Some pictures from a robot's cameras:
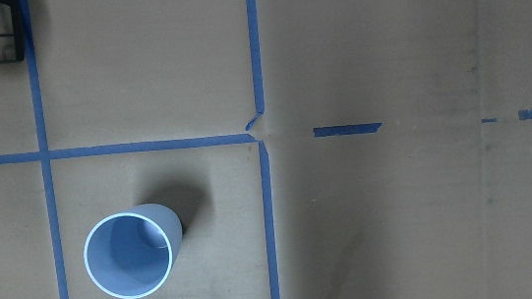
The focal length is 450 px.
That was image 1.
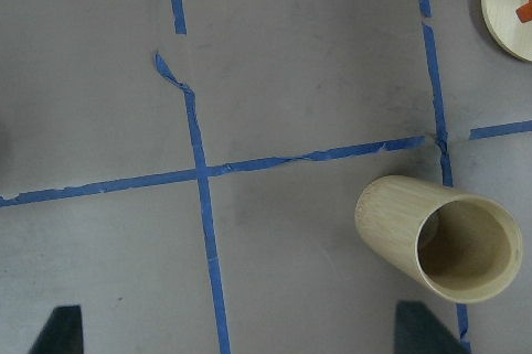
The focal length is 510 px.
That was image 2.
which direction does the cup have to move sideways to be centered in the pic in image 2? left
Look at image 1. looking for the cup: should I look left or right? left
